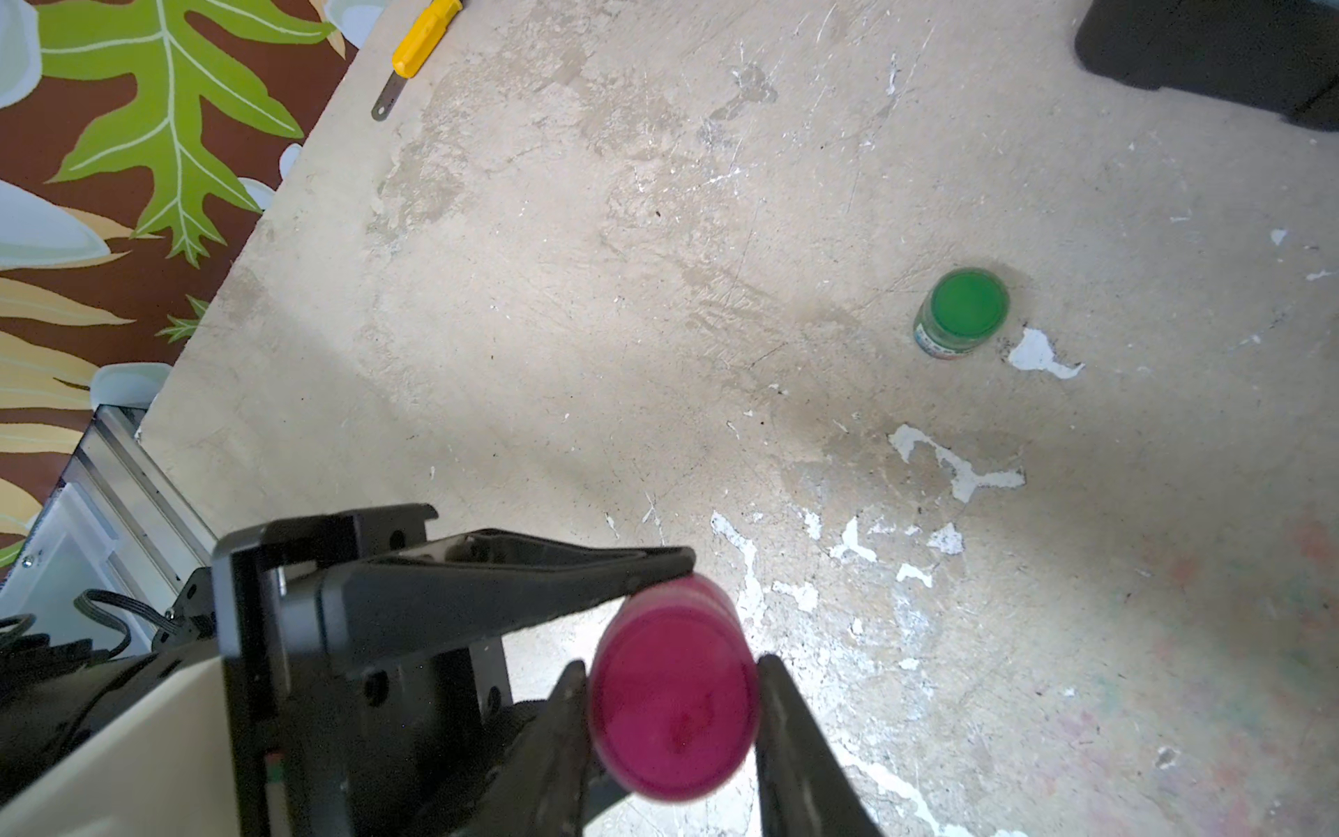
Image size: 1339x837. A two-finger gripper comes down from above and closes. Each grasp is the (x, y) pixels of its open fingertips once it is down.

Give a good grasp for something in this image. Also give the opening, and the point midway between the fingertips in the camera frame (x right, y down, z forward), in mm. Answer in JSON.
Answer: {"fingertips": [[905, 294], [999, 359]], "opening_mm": 54, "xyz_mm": [146, -44, 241]}

